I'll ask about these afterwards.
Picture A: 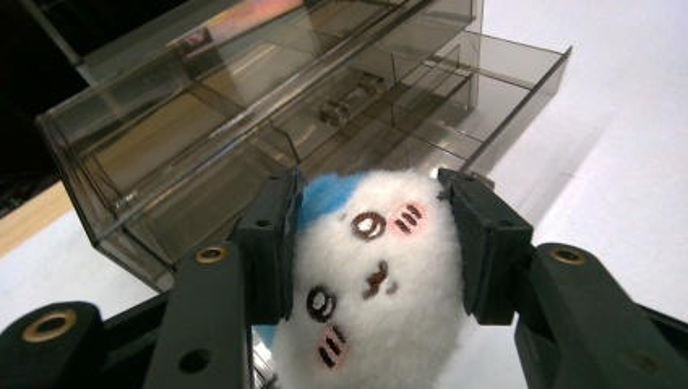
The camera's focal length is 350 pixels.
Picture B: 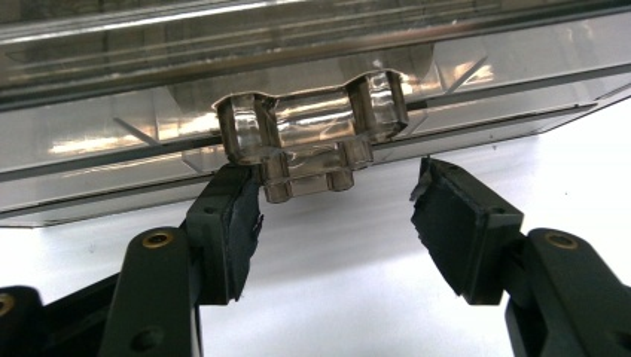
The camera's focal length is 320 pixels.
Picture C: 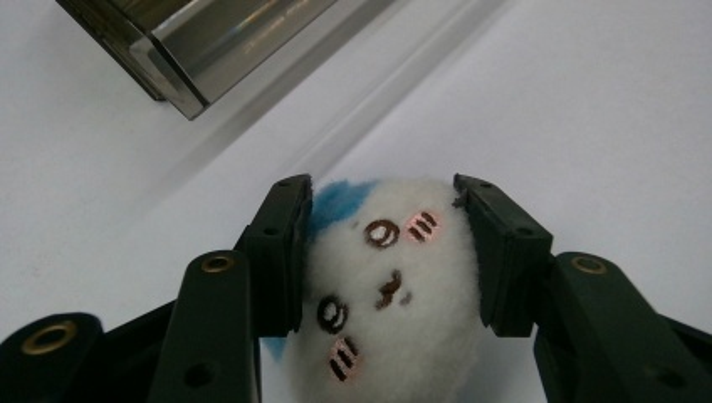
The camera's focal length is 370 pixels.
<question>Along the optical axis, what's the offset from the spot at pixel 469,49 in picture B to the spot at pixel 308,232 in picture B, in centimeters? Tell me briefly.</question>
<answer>8.4 centimetres farther.</answer>
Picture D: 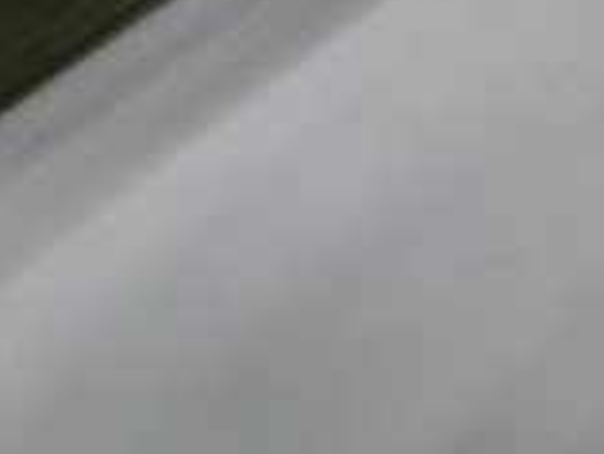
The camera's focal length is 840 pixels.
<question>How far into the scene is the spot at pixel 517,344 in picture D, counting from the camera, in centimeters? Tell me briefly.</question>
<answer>Roughly 16.3 centimetres from the viewpoint.</answer>
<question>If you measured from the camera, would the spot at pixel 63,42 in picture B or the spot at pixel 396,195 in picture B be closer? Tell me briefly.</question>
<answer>The spot at pixel 63,42 in picture B, by the look of it.</answer>
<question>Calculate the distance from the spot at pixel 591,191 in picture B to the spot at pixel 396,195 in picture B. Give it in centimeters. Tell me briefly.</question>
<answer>It comes to 9.5 centimetres.</answer>
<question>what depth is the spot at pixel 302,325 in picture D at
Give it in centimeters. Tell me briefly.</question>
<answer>It's about 17.2 centimetres away.</answer>
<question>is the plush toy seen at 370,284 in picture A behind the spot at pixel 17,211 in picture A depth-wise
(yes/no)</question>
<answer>no</answer>
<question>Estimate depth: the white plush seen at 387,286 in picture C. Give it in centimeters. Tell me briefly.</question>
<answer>It's about 8.5 centimetres away.</answer>
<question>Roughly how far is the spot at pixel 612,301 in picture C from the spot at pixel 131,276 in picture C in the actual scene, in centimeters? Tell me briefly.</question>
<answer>Close to 14.6 centimetres.</answer>
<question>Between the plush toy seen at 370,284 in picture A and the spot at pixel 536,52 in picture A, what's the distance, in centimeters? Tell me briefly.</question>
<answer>I get 19.0 centimetres.</answer>
